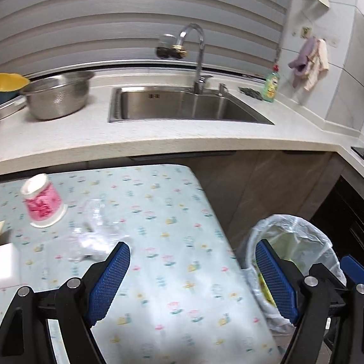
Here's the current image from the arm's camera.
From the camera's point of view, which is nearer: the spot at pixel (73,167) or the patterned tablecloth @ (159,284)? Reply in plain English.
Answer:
Comparing the spot at pixel (73,167) and the patterned tablecloth @ (159,284), the smaller distance from the camera belongs to the patterned tablecloth @ (159,284).
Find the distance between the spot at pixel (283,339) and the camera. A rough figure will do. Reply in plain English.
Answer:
The spot at pixel (283,339) is at a depth of 215 mm.
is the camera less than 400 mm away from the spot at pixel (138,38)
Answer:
No.
